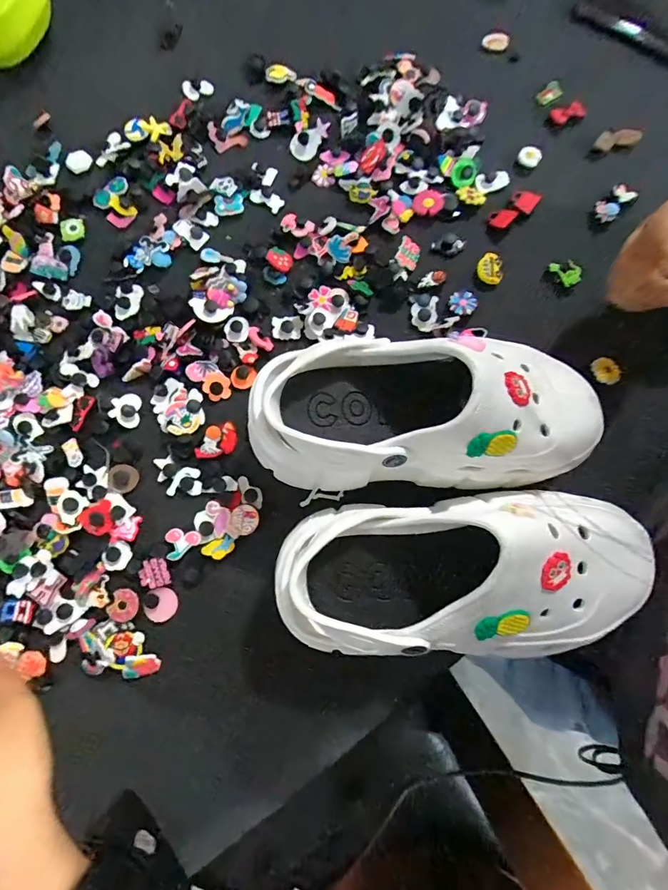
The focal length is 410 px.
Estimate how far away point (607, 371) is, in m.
0.357
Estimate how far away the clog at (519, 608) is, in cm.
27.7
